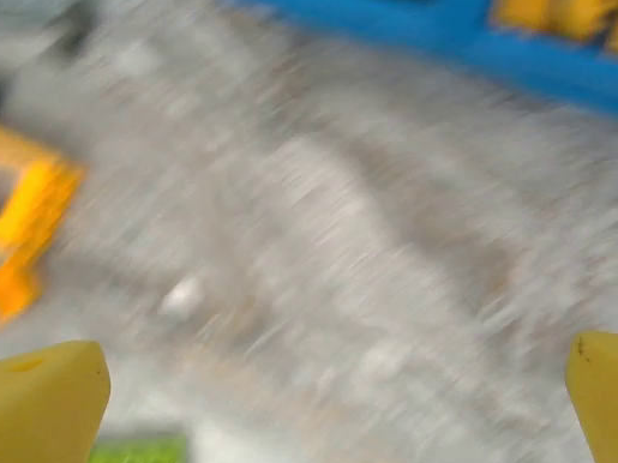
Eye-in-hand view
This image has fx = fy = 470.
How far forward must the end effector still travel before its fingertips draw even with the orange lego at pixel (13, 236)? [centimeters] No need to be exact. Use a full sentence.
Along the gripper's pointing direction, the orange lego at pixel (13, 236) lies ahead of the fingertips by 18 cm.

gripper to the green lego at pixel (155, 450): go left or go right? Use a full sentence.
To grasp the green lego at pixel (155, 450), the jaws have to slide left.

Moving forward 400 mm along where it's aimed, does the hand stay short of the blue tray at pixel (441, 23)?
no

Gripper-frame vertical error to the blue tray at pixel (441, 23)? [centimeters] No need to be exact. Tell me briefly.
It's 4 cm up in the gripper's frame.

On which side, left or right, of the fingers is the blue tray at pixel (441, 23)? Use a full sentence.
With the gripper as reference, the blue tray at pixel (441, 23) sits to the right.

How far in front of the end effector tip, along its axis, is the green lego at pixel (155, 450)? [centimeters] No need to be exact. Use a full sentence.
Along the tool axis, the green lego at pixel (155, 450) sits beyond the tool tip by 12 cm.

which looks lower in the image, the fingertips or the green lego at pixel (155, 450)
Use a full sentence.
The green lego at pixel (155, 450) is lower in the image.

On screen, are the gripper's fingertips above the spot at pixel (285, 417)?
Yes.

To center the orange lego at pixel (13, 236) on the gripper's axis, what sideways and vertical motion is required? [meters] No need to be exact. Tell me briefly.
It's 0.20 m left and 0.09 m down.

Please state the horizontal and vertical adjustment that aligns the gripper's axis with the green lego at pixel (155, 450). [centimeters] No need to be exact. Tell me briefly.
You'd move 11 cm left and 20 cm down.

